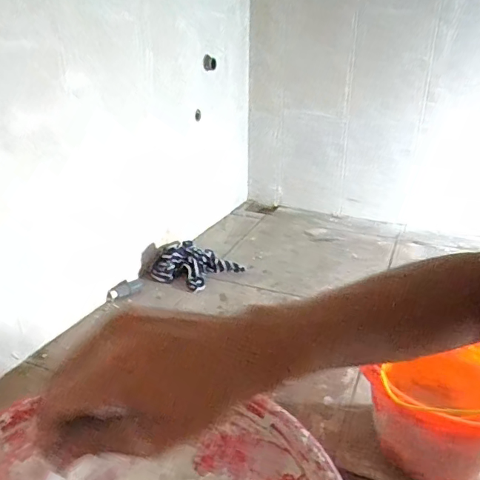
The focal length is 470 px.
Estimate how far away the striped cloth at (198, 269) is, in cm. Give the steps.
Edge pixels: (149, 274), (245, 268)
Actual size ≈ 28.1 cm
Apparent size = sqrt((245 - 149)^2 + (274 - 268)^2) = 96 px
Distance = focal length * actual size / apparent size = 470 * 28.1 / 96 = 137.6 cm
